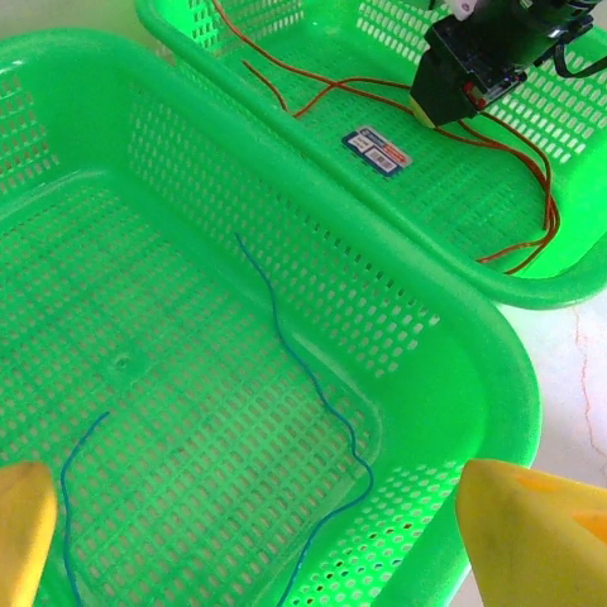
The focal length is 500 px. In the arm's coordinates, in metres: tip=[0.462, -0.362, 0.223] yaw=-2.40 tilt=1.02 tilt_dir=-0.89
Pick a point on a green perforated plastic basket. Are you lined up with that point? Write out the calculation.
Green perforated plastic basket: pixel (467, 201)
Where the gripper would land, going straight down: (224, 570)
Error right in the image ~ 0.190 m
Error up in the image ~ 0.261 m
Image right, in the arm's axes = (cos(yaw), sin(yaw)) = (cos(-2.40), sin(-2.40)) = (-0.737, -0.675)
Image up, in the arm's axes = (-sin(yaw), cos(yaw)) = (0.675, -0.737)
Move = error right * image right + error up * image up = 0.190 * (-0.737, -0.675) + 0.261 * (0.675, -0.737) = (0.036, -0.321) m
Target = tip + move = (0.462, -0.362) + (0.036, -0.321) = (0.498, -0.683) m
Length of the move = sqrt(0.036**2 + (-0.321)**2) = 0.323 m
Lined up (within 0.02 m)? 0.323 >= 0.02, so no
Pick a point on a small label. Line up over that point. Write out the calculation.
Small label: pixel (366, 142)
Where the gripper would land, going straight down: (224, 570)
Error right in the image ~ 0.113 m
Error up in the image ~ 0.319 m
Image right, in the arm's axes = (cos(yaw), sin(yaw)) = (cos(-2.40), sin(-2.40)) = (-0.737, -0.675)
Image up, in the arm's axes = (-sin(yaw), cos(yaw)) = (0.675, -0.737)
Move = error right * image right + error up * image up = 0.113 * (-0.737, -0.675) + 0.319 * (0.675, -0.737) = (0.132, -0.311) m
Target = tip + move = (0.462, -0.362) + (0.132, -0.311) = (0.594, -0.673) m
Length of the move = sqrt(0.132**2 + (-0.311)**2) = 0.338 m
Lined up to begin with (within 0.02 m)? 0.338 >= 0.02, so no
